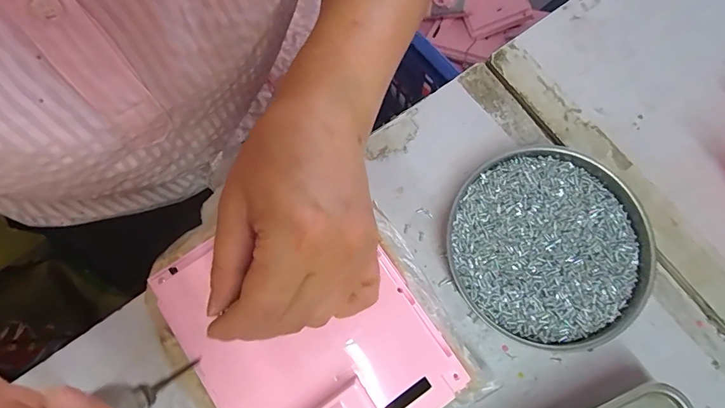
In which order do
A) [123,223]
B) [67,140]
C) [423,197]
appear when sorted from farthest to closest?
[123,223] > [423,197] > [67,140]

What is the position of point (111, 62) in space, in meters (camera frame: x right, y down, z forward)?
(-0.125, -0.070, 0.209)

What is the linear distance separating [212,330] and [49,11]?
0.530ft

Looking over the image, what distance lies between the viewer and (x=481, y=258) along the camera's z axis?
11.71 inches

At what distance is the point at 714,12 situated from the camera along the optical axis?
0.368 meters

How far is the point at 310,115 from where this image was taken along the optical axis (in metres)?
0.206

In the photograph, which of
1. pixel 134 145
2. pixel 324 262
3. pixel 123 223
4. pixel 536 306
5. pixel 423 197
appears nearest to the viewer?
pixel 324 262

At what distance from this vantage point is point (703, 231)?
0.973 feet

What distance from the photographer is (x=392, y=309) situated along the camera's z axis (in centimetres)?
24.4

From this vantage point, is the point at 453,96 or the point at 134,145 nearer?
the point at 134,145

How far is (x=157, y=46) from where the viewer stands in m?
0.217

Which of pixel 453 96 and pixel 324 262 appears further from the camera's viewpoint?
pixel 453 96

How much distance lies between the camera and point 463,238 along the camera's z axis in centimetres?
29.8

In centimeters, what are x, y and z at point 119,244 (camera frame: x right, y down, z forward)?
(-23.1, 3.9, 40.0)

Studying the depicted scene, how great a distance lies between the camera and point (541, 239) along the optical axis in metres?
0.299

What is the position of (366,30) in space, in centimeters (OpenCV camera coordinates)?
(0.2, -9.8, 23.7)

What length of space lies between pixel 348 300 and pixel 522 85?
224 millimetres

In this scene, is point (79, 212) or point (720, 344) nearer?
point (720, 344)

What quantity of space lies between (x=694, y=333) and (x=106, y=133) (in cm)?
39.6

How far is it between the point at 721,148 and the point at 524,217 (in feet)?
0.539

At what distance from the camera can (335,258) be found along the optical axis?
0.602 ft

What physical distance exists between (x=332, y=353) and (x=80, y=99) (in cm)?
18.8

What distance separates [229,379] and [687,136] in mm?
366
